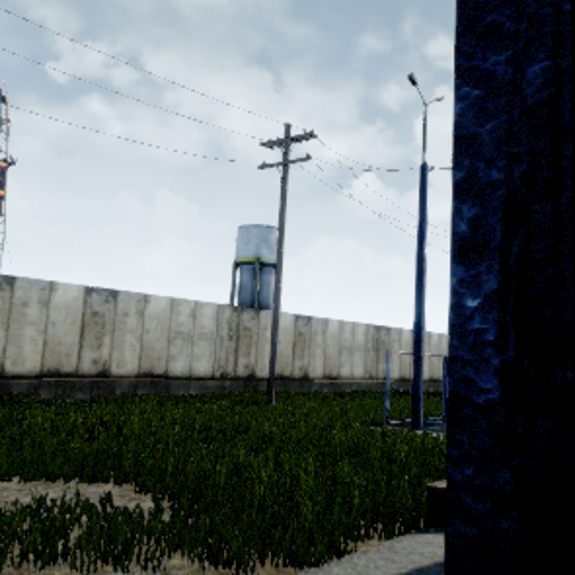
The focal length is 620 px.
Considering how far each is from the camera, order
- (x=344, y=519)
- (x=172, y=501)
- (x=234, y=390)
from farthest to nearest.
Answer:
(x=234, y=390) → (x=172, y=501) → (x=344, y=519)

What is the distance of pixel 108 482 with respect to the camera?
957 centimetres

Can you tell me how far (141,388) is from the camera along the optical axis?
71.4 feet

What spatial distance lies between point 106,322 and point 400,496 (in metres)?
14.1

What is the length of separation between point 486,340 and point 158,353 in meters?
22.0

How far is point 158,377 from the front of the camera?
22422mm

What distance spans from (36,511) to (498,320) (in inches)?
300

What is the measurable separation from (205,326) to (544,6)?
2346 cm

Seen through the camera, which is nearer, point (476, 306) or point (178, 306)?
point (476, 306)

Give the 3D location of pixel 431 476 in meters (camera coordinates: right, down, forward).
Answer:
(2.51, 3.27, 11.22)

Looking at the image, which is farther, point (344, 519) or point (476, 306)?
point (344, 519)

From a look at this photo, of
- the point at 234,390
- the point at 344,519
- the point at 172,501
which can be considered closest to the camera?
the point at 344,519

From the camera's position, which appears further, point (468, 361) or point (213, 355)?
point (213, 355)

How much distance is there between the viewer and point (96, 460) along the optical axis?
10.0 m

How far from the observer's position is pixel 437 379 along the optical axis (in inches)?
1556

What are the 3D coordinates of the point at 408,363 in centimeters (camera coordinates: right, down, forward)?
(696, 431, 3667)

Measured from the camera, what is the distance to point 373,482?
9946 millimetres

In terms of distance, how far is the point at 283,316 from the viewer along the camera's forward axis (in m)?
27.9

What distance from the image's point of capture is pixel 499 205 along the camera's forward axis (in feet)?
3.76

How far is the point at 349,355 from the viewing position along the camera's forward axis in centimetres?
3198

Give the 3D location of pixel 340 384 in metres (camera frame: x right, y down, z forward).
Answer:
(2.57, 4.73, 31.20)

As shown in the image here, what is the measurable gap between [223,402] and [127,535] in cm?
1176

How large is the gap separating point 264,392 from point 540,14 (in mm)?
24166
